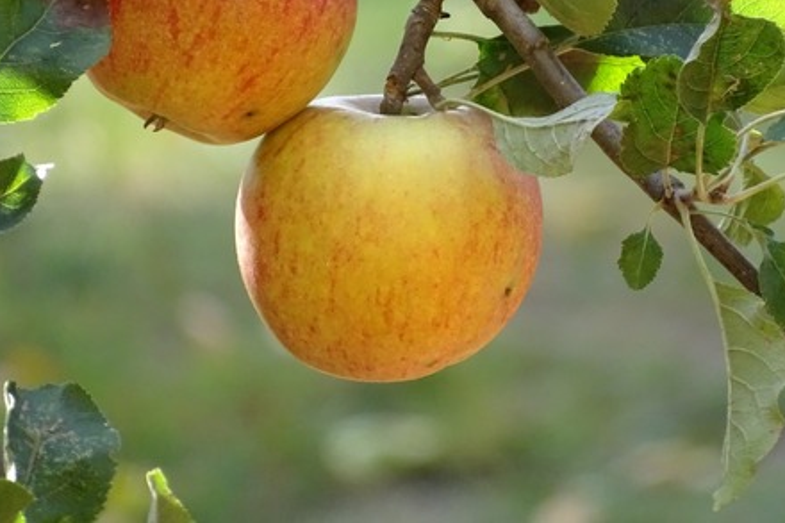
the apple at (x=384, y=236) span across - 7.5 centimeters
